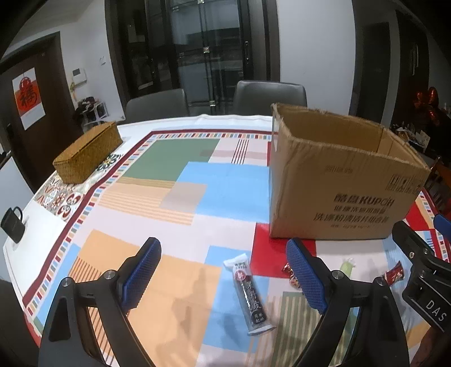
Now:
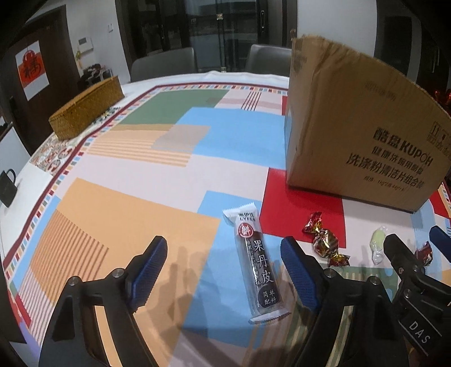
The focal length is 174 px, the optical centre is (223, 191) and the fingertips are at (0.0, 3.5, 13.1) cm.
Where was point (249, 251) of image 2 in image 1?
[243, 289]
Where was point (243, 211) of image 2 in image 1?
[238, 261]
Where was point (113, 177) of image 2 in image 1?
[129, 232]
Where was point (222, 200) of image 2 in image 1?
[221, 253]
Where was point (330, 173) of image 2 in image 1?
[302, 227]
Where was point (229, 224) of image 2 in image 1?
[228, 270]
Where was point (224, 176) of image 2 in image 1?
[222, 233]
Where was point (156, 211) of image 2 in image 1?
[172, 263]
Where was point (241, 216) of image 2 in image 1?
[237, 265]
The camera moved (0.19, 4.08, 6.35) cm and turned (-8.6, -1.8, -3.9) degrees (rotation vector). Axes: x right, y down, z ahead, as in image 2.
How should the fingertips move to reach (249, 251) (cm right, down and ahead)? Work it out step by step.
In image 1: (243, 289)
Lens distortion: too large to triangulate
Estimated depth ≈ 13.1 cm
Right of the camera ≈ 2.0 cm
Down from the camera ≈ 4.7 cm
Offset = (right, down, depth) - fingertips = (2.0, 4.7, 13.1) - (0.0, 3.5, 13.1) = (2.0, 1.2, 0.0) cm
Would closing now pinch that exact spot? maybe
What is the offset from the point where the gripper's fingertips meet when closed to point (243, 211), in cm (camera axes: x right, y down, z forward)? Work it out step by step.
In image 1: (238, 261)
Lens distortion: too large to triangulate
Estimated depth ≈ 16.3 cm
Right of the camera = (x - centre x) * depth / focal length = (243 - 223) * 16.3 / 174 = 1.9 cm
Down from the camera = (y - centre y) * depth / focal length = (211 - 191) * 16.3 / 174 = 1.9 cm
Offset = (right, down, depth) - fingertips = (1.9, 1.9, 16.3) - (0.0, 3.5, 13.1) = (1.9, -1.6, 3.2) cm
Would closing now pinch that exact spot? no
